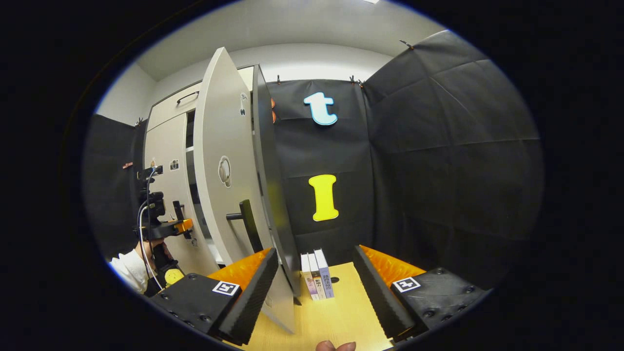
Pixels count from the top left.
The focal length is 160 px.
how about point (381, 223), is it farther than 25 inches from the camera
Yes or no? Yes
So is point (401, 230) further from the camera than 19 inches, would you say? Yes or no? Yes
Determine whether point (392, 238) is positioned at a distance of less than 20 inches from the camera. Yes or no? No
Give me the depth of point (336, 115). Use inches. 37.3
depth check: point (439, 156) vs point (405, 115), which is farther point (405, 115)
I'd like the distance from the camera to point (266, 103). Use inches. 21.9
